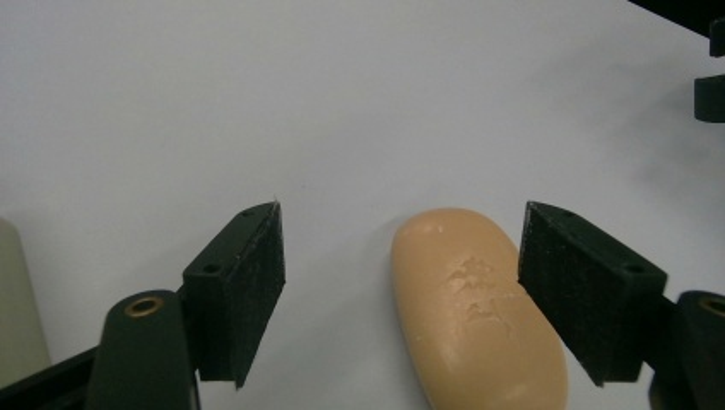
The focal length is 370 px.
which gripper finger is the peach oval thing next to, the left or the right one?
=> the right one
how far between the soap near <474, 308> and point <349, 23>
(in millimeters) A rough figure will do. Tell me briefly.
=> The 3D distance between the soap near <474, 308> and point <349, 23> comes to 233 mm.
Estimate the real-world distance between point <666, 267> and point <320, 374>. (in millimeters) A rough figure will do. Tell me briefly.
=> The distance separating point <666, 267> and point <320, 374> is roughly 171 mm.
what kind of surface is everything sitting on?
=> it's a plain, pale grey-white surface.
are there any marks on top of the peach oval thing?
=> yeah, there are some rough, uneven raised or dented marks on its top.
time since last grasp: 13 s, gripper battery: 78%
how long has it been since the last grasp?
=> it's been 13 seconds since the last grasp.
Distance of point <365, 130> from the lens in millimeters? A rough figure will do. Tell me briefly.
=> Relative to the camera, point <365, 130> sits at a depth of 215 mm.
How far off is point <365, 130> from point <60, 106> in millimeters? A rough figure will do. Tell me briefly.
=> The distance of point <60, 106> from point <365, 130> is about 170 mm.
